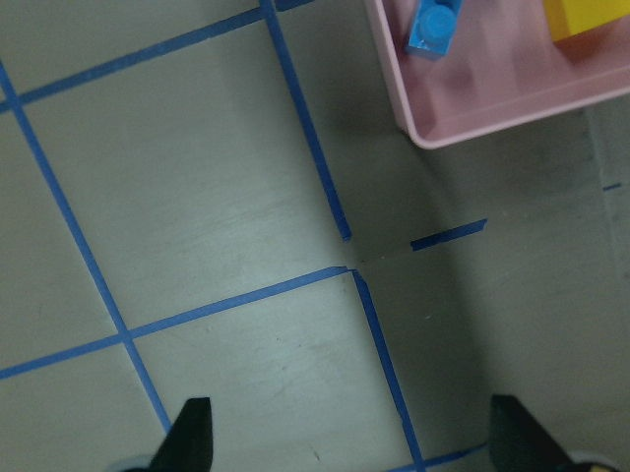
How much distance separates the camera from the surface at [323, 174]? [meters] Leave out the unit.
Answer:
0.420
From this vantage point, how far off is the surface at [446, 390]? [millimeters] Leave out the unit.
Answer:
472
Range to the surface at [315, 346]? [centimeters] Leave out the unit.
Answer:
46.1
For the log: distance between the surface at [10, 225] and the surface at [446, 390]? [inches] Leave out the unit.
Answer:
18.2
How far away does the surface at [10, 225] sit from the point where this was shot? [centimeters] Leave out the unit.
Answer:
43.3
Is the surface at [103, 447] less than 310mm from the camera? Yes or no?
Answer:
No.
